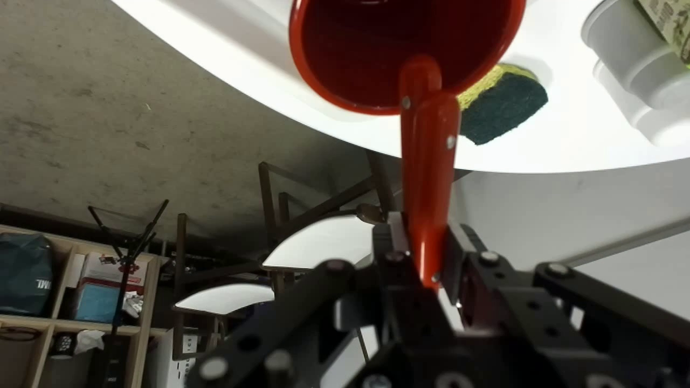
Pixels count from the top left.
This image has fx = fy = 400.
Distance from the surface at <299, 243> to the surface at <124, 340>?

120.9 cm

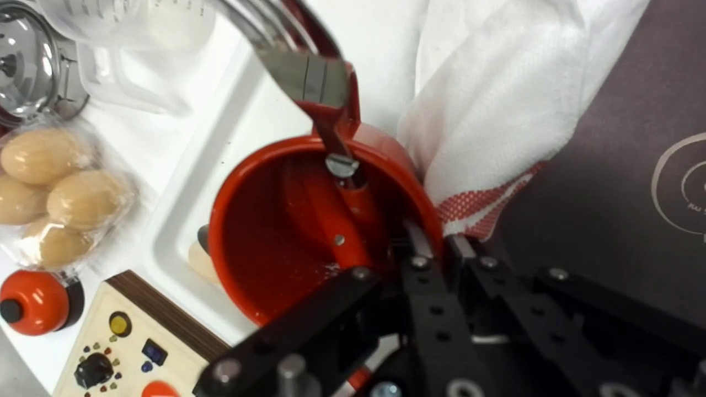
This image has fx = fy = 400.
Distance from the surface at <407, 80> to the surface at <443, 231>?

14.3 cm

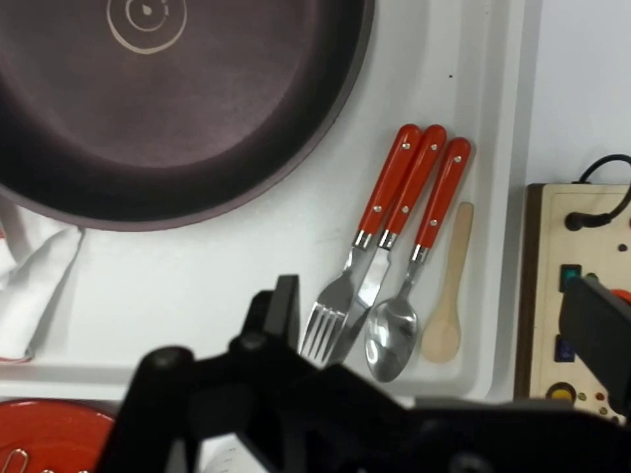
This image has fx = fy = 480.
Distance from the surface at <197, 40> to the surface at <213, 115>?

5.4 cm

